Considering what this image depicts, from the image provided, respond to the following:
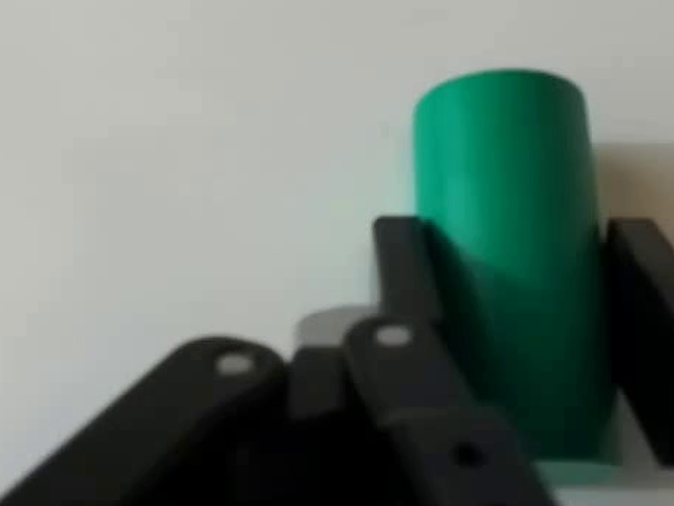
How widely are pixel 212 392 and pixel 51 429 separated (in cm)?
7.3

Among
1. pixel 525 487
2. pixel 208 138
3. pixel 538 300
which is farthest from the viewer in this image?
pixel 208 138

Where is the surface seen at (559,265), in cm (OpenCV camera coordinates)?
(3.2, 0.2, 15.6)

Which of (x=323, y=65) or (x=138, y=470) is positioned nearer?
(x=138, y=470)

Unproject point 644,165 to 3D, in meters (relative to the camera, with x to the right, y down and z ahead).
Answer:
(0.055, -0.016, 0.192)

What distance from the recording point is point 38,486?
0.335 ft

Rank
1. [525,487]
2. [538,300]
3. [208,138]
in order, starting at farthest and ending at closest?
[208,138] > [538,300] > [525,487]

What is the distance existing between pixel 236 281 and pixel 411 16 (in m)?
0.06

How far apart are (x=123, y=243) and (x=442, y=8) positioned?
74 millimetres

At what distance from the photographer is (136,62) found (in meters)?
0.20

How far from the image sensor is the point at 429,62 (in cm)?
19.8

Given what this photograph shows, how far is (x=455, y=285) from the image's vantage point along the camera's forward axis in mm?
157

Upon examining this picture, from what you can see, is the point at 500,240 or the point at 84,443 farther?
the point at 500,240

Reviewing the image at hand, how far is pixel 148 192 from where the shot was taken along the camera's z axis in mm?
191

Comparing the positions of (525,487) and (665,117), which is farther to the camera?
(665,117)

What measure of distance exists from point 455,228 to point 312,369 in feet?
0.13

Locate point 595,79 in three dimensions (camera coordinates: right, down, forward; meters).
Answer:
(0.048, -0.032, 0.197)

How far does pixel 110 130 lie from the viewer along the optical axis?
7.66 inches

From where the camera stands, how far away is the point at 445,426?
104 millimetres

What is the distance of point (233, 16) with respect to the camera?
0.20 m

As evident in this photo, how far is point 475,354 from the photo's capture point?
6.00 inches

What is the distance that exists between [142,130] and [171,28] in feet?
0.07

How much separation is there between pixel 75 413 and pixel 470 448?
9.7cm
